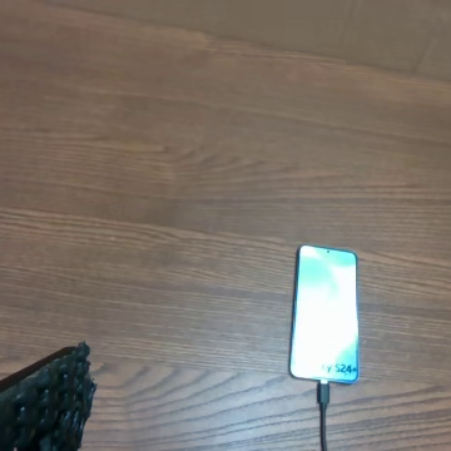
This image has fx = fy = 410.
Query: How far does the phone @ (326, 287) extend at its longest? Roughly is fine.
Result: Roughly 6 inches
